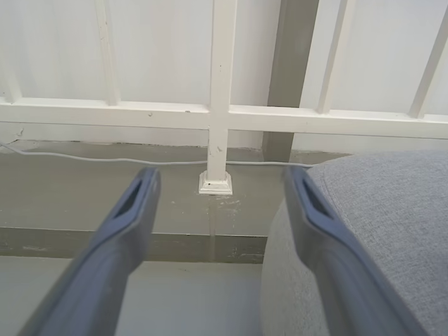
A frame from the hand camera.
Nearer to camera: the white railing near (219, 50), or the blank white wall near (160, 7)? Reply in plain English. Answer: It's the white railing.
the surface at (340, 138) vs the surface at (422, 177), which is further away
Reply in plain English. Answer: The surface at (340, 138) is more distant.
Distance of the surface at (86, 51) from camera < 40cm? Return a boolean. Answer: false
